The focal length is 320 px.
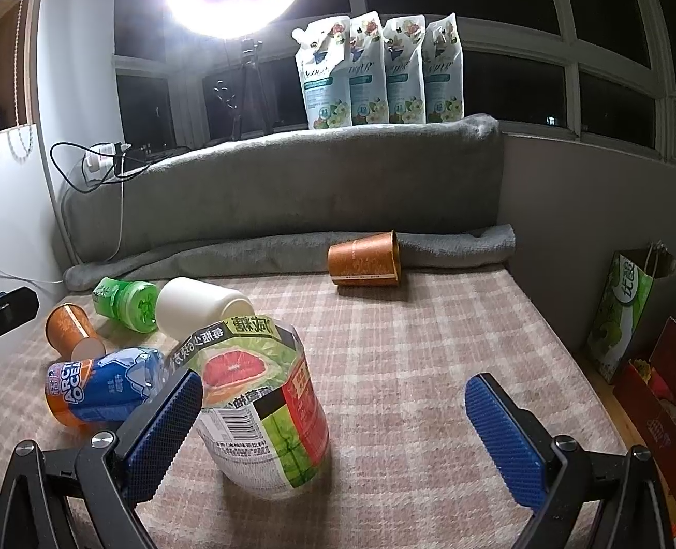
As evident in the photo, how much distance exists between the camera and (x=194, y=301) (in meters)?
0.291

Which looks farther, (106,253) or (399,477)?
(106,253)

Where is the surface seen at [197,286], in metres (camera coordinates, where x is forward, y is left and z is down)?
(0.310, 0.146, 0.012)

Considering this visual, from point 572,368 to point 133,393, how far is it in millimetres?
377

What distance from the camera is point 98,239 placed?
0.511m

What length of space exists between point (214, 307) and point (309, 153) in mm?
262

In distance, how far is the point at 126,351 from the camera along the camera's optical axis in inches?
8.74

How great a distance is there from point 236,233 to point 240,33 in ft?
1.226

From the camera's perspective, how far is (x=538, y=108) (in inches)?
39.20

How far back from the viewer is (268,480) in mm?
159

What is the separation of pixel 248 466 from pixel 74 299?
566 millimetres

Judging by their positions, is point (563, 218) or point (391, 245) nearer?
point (391, 245)

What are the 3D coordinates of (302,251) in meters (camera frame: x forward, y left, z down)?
(0.455, 0.051, -0.033)

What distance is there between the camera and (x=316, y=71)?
1.584 feet

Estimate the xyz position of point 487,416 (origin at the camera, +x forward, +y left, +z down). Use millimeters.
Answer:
(89, -49, 46)

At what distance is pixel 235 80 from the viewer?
1051mm

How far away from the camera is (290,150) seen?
0.430 meters

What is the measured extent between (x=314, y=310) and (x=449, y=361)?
17.1 centimetres

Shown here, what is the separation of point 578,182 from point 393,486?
0.516m

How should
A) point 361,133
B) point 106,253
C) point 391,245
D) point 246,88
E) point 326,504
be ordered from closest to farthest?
point 326,504, point 391,245, point 361,133, point 246,88, point 106,253

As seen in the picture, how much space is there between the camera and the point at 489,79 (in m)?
0.975

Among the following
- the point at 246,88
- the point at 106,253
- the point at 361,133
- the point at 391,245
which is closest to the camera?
the point at 391,245

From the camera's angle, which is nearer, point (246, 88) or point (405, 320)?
point (405, 320)
